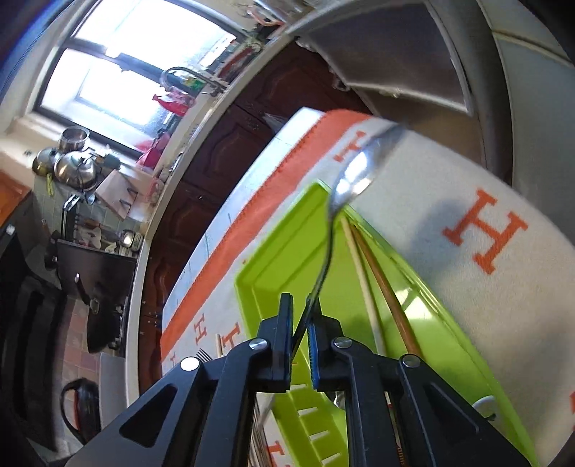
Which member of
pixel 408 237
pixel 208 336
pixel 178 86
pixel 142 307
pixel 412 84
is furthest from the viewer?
pixel 178 86

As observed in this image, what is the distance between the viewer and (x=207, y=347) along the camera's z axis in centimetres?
22.0

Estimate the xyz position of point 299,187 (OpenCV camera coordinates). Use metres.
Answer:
(0.002, -0.056, 0.202)

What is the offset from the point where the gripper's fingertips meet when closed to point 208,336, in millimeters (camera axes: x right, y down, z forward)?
(-103, 67, 96)

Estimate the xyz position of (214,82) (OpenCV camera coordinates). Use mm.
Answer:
(-424, -841, 835)

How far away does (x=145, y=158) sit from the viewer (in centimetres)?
102.9

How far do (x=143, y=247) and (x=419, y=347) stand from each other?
99.6 centimetres

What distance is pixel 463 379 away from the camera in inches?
2.45

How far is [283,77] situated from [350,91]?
0.28 meters

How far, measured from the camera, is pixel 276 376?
66mm

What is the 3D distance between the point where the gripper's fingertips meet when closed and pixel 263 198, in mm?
151

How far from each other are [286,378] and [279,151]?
274 millimetres

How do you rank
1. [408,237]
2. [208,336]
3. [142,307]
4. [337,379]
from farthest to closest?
[142,307] > [208,336] > [408,237] > [337,379]

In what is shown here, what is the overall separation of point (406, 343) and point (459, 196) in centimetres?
8.3

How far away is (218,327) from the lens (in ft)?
0.71

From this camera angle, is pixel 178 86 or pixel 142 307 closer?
pixel 142 307

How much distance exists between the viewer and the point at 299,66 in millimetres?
594

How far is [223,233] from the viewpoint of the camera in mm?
299

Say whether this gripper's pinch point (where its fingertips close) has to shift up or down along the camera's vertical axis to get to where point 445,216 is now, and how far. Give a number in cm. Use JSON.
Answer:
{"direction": "up", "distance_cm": 5.3}

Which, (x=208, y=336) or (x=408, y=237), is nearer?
(x=408, y=237)

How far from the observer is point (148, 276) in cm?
75.0

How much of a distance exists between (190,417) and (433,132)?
0.81 metres

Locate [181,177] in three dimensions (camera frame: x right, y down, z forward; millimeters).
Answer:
(-426, -257, 704)

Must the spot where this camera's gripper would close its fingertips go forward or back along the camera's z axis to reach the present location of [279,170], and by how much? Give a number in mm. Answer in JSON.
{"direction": "forward", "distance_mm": 115}

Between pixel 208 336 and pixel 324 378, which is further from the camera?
pixel 208 336

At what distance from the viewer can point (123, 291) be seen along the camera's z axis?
770 millimetres

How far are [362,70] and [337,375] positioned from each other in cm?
78.0
